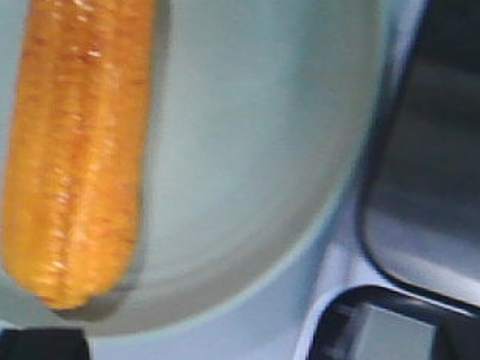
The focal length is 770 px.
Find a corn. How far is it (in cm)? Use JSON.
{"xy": [67, 234], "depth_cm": 23.8}
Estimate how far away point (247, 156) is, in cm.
25.4
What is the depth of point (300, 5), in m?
0.24
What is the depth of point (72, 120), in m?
0.23
